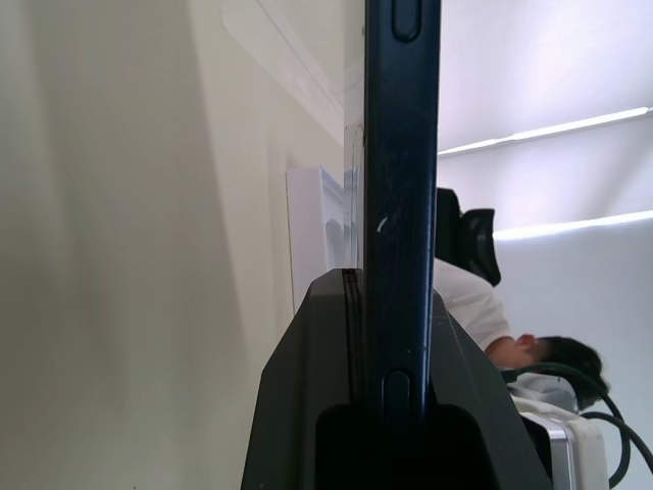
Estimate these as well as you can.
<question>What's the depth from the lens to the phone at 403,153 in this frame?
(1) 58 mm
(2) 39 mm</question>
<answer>1</answer>
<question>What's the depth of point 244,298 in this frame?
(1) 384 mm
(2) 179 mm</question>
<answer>2</answer>
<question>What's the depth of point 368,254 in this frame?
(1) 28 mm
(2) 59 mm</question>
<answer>2</answer>
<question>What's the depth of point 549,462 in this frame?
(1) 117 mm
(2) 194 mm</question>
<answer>2</answer>
